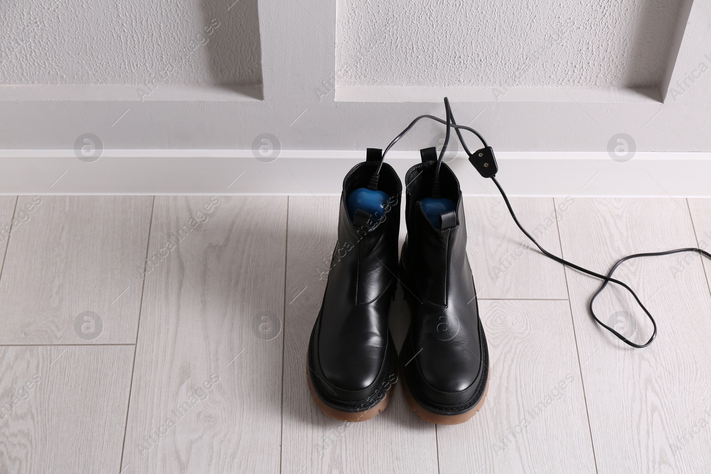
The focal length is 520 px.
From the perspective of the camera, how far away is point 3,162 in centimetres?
98

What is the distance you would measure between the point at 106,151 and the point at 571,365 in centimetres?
92

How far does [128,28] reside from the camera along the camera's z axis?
834 millimetres

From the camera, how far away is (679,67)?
87cm

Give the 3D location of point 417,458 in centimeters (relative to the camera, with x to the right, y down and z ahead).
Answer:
(9, 34, 79)

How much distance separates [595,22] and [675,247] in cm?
46

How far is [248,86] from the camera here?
909 millimetres

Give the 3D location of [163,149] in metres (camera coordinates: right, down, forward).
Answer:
(-0.36, -0.16, 0.98)

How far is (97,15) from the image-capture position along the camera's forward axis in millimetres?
819

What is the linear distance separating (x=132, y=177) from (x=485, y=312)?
2.35 feet

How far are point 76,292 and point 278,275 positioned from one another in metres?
0.36

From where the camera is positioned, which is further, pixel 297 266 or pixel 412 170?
pixel 297 266

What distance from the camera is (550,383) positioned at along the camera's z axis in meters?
0.86

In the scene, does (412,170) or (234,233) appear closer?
(412,170)

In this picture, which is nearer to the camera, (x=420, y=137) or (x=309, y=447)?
(x=309, y=447)

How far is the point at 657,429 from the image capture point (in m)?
0.82

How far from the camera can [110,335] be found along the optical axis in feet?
2.92

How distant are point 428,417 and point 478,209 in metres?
0.44

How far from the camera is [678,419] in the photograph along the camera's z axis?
0.83 m

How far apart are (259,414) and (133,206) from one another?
49cm

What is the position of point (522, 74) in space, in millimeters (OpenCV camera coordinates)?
(290, -282, 904)
